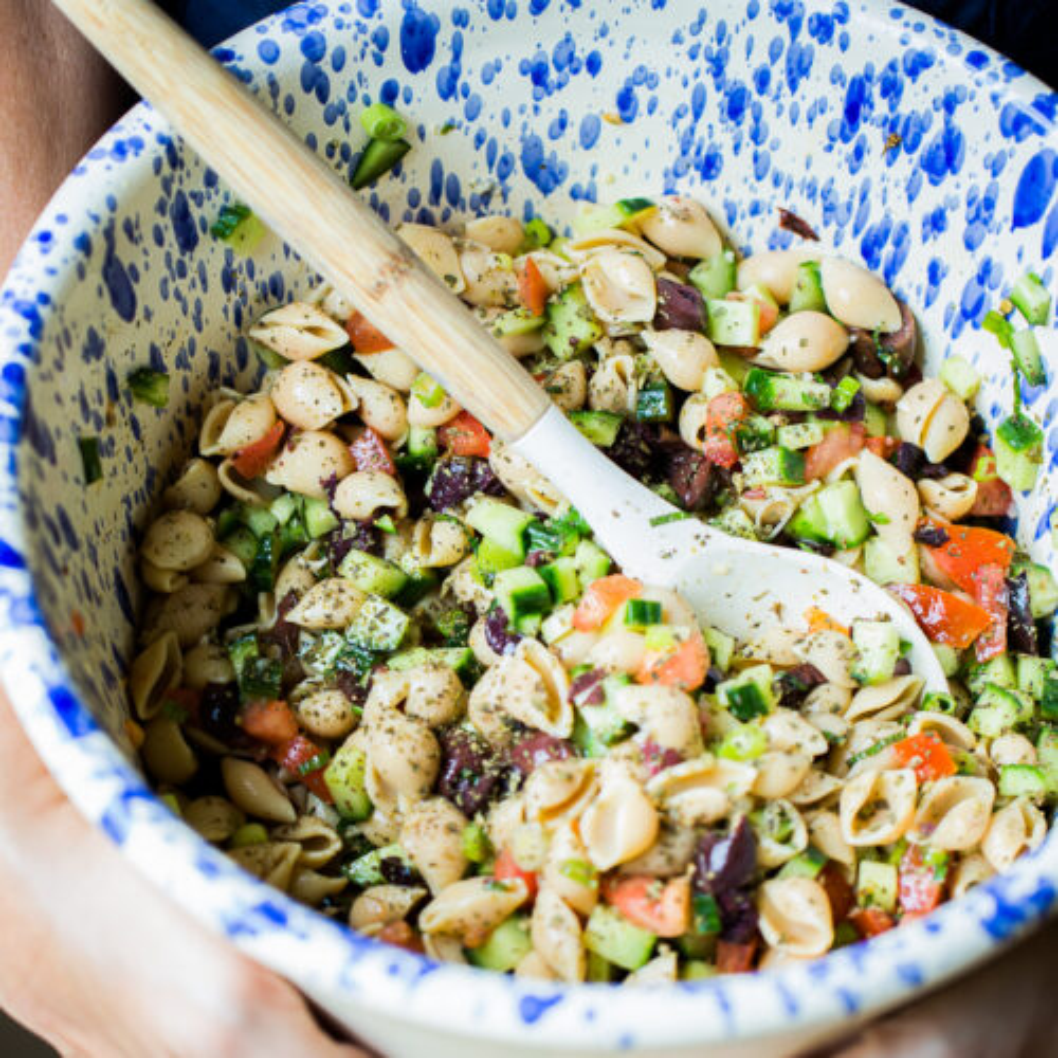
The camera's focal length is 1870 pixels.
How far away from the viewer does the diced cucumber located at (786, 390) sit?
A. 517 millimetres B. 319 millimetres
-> A
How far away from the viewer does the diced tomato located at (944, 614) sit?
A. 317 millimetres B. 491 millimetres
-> B
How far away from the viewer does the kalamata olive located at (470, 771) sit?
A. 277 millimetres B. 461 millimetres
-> B
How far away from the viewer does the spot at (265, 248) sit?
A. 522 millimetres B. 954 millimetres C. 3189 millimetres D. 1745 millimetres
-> A
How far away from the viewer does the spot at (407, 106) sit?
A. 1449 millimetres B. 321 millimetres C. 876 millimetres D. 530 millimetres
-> D
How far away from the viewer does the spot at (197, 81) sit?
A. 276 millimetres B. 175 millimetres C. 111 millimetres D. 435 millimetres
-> D
